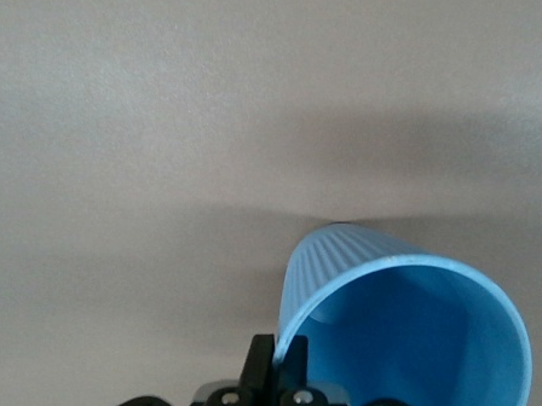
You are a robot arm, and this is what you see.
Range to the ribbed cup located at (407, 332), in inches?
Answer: Close to 8.5 in.
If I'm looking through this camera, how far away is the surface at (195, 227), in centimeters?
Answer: It's about 24.1 cm away.
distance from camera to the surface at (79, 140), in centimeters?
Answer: About 23.7 cm.
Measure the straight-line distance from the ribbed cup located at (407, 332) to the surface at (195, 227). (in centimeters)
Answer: That's roughly 11.5 cm.
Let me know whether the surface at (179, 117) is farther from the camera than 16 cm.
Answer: Yes.
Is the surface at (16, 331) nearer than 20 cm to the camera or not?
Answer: No.
